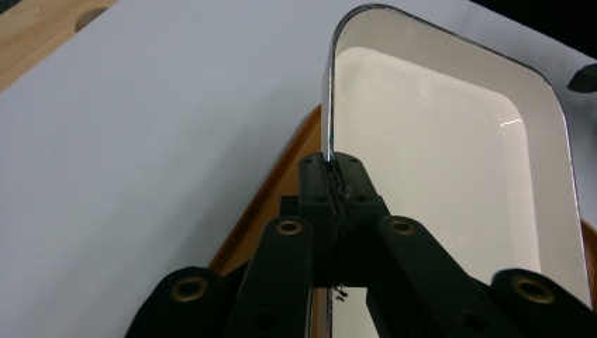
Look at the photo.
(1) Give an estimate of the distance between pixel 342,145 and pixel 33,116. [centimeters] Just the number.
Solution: 25.9
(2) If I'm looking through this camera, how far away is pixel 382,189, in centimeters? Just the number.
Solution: 17.2
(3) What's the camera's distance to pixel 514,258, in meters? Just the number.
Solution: 0.187
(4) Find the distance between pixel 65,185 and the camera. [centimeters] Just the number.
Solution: 23.1
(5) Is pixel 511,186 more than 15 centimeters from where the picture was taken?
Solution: Yes.
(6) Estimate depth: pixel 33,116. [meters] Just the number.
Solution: 0.250
